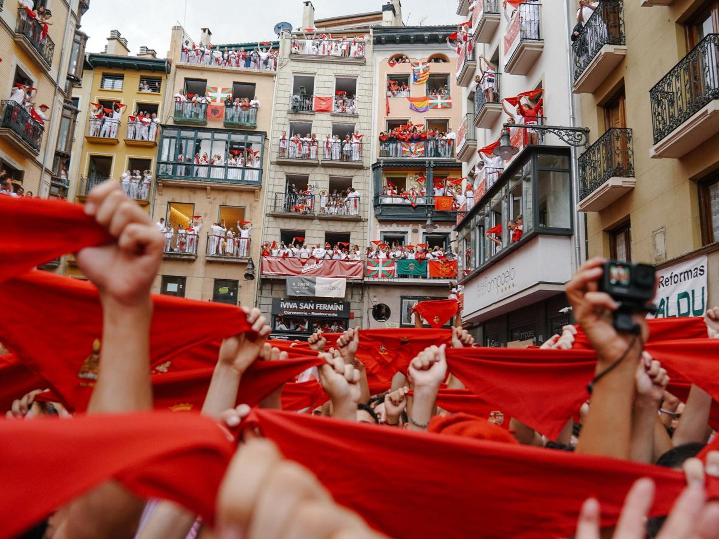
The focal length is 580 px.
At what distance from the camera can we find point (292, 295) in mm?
29025

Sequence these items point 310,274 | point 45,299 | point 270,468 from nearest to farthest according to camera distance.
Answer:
point 270,468
point 45,299
point 310,274

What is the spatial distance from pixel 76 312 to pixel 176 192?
1177 inches

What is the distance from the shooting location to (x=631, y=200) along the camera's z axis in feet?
42.5

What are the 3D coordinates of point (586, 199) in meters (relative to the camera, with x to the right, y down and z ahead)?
(5.33, -1.66, 13.75)

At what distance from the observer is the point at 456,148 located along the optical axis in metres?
28.9

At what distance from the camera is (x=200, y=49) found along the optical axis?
1319 inches

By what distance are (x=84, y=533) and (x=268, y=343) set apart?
2.82m

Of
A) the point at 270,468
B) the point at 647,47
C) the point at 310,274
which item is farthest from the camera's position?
the point at 310,274

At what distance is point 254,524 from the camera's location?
3.27 feet

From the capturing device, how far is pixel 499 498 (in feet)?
6.19

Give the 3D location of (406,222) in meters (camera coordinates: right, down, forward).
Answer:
(2.50, -2.53, 31.06)

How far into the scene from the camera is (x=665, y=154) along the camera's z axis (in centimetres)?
1115

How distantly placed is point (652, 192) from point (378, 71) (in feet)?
78.3

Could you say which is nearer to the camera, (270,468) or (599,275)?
(270,468)

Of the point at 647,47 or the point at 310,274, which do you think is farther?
the point at 310,274

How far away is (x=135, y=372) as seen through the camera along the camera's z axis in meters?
1.78

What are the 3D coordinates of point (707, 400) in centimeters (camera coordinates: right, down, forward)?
(190, 71, 320)

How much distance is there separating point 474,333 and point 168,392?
826 inches

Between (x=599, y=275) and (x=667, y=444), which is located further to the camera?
(x=667, y=444)

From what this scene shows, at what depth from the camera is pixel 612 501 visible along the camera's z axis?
1819mm

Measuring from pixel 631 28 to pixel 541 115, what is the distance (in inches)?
177

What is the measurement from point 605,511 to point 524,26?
18.6 metres
